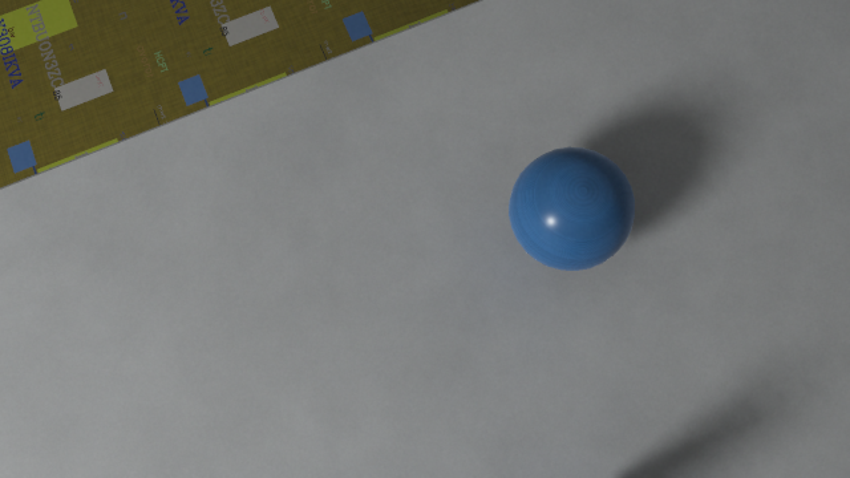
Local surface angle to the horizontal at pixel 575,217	23 deg
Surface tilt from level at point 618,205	37 deg
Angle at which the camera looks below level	76 deg
